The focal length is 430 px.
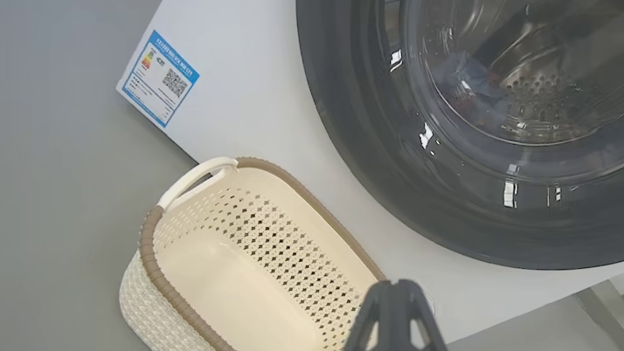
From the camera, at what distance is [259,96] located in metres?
0.517

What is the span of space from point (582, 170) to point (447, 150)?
5.65 inches

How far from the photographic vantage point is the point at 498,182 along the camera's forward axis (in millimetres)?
441

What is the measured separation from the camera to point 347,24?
41.3cm

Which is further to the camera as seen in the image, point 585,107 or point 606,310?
point 606,310

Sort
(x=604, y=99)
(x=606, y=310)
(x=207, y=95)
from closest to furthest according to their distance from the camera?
(x=604, y=99) < (x=207, y=95) < (x=606, y=310)

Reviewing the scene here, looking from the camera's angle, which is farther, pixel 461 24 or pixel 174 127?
pixel 174 127

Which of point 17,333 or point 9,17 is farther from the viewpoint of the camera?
point 9,17

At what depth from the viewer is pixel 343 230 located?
0.535 meters

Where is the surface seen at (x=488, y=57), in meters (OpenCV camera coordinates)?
(0.182, -0.124, 0.429)

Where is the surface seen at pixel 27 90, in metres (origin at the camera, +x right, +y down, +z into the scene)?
(-0.305, -0.091, 0.545)

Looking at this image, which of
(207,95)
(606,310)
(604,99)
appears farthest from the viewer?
(606,310)

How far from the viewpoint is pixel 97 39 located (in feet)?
2.120

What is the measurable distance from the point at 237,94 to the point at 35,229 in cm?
23.8

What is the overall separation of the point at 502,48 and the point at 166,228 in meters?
0.382

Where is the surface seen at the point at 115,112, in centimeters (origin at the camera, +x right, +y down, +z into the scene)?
(-23.7, -7.6, 60.0)

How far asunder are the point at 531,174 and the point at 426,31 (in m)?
0.187

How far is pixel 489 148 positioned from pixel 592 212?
5.03 inches

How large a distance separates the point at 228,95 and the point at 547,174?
1.213 feet

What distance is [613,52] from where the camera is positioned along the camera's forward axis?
0.372 metres

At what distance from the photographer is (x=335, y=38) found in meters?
0.421

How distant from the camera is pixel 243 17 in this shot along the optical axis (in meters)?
0.477

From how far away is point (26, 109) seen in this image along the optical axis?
0.532m
